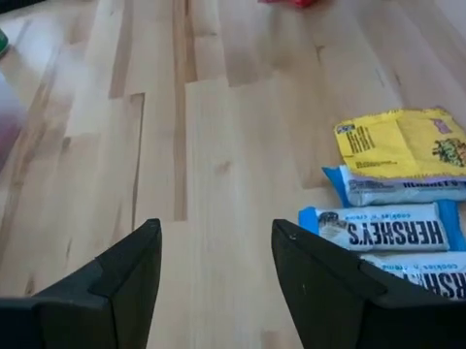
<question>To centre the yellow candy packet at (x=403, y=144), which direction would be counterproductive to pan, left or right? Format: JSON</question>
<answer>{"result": "left"}</answer>
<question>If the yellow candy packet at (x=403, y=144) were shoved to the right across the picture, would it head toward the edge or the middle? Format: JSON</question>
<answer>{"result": "the edge"}</answer>
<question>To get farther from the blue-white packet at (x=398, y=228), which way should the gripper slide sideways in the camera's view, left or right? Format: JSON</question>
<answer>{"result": "left"}</answer>
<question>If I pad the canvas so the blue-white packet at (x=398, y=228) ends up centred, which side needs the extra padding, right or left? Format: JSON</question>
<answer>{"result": "right"}</answer>
